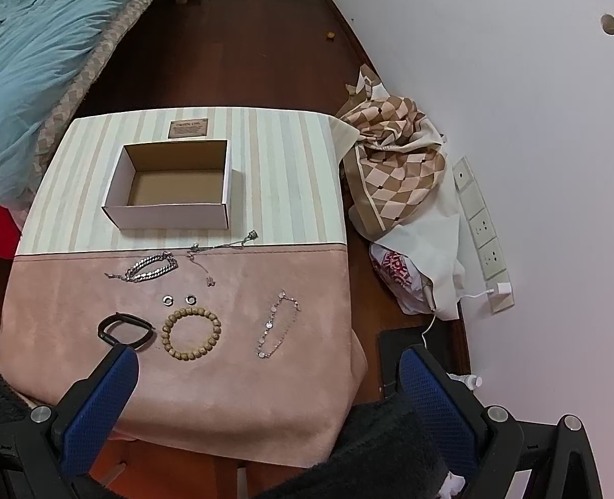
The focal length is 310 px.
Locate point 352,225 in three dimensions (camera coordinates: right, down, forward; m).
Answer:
(0.147, -0.075, 0.995)

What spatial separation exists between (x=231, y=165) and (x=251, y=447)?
0.416 meters

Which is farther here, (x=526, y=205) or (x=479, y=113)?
(x=479, y=113)

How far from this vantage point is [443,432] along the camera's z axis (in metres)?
0.076

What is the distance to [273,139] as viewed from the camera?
1.801ft

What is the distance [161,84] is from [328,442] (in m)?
1.516

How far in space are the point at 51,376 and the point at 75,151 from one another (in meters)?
0.433

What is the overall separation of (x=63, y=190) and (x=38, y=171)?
0.161 metres

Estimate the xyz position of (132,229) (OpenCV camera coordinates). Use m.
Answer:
(-0.270, -0.032, 0.432)

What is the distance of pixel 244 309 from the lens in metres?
0.412

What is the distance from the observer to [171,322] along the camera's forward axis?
15.10 inches

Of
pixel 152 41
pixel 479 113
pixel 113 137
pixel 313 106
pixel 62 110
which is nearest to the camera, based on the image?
pixel 113 137

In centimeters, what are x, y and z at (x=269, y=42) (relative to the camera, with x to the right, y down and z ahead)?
(-17.1, -116.2, 146.8)

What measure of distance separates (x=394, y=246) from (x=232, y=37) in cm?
149.5

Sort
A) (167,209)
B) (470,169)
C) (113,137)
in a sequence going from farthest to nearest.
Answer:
(470,169), (113,137), (167,209)

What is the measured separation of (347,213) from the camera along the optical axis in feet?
3.150

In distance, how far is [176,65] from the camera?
1.289 metres

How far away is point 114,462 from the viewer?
590mm

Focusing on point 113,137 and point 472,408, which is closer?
point 472,408

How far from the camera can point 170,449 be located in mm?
647

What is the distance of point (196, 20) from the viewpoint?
5.042ft

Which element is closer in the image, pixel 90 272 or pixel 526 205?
pixel 90 272

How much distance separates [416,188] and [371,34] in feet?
3.422
